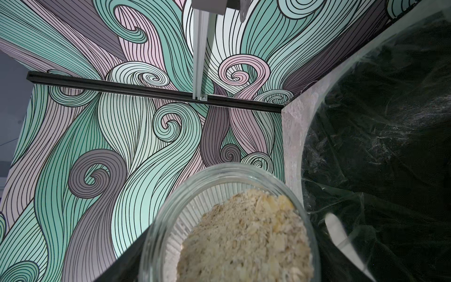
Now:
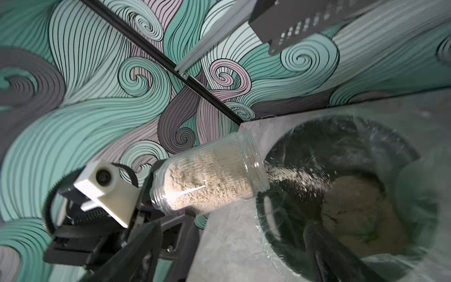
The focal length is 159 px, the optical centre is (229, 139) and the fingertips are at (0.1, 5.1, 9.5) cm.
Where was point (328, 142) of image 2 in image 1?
[406, 85]
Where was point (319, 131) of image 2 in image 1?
[376, 78]
